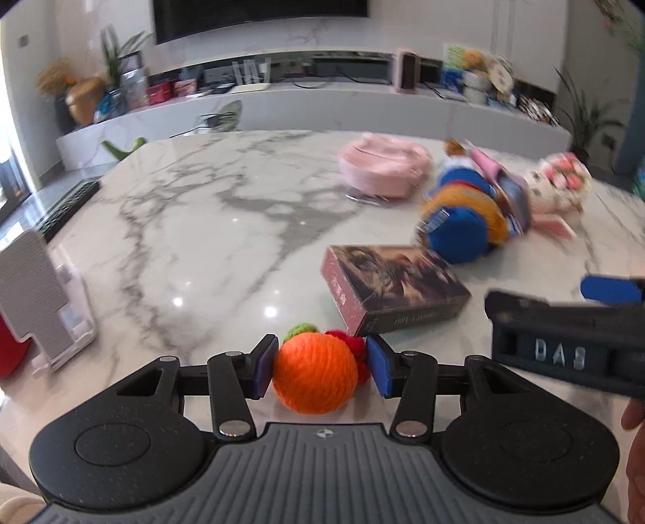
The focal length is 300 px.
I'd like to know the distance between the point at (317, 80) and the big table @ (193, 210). It's about 1.436 metres.
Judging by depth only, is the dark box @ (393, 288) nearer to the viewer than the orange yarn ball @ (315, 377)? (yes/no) no
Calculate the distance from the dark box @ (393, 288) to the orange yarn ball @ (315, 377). It's about 0.079 metres.
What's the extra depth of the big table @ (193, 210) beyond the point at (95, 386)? Close to 0.152 metres.
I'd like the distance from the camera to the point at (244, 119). Around 1.385 metres.
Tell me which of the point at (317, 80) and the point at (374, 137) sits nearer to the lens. the point at (374, 137)
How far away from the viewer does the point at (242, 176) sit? 0.362 metres, roughly.
